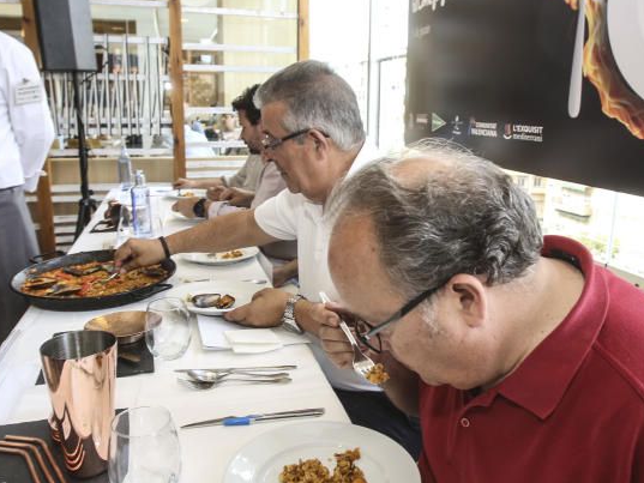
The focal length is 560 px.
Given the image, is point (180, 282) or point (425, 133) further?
point (425, 133)

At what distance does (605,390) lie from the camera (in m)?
0.70

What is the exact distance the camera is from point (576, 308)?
30.3 inches

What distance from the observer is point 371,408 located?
5.13ft

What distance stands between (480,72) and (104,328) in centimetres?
175

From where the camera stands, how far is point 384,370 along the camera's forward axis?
104cm

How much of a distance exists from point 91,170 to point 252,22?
184cm

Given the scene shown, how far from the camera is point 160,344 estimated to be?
131cm

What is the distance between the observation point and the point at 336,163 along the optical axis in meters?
1.69

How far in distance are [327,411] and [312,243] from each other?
2.44ft

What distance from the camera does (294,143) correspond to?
168 cm

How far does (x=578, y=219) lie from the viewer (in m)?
2.35

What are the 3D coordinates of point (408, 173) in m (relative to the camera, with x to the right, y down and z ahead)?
(0.12, -0.10, 0.79)

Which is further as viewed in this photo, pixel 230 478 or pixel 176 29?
pixel 176 29

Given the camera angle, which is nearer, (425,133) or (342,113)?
(342,113)

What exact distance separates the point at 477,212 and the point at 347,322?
0.33 m

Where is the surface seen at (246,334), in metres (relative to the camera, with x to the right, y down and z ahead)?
(-0.19, 0.23, 1.42)

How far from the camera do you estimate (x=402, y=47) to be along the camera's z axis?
403 centimetres

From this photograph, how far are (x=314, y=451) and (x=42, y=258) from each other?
1.41m

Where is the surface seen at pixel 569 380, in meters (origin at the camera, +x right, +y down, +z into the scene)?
(0.33, 0.18, 0.73)

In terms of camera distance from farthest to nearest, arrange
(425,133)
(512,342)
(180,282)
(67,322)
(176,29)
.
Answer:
(176,29), (425,133), (180,282), (67,322), (512,342)

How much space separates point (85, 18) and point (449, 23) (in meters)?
2.80

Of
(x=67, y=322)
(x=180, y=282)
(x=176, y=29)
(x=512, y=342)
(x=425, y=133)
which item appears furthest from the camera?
(x=176, y=29)
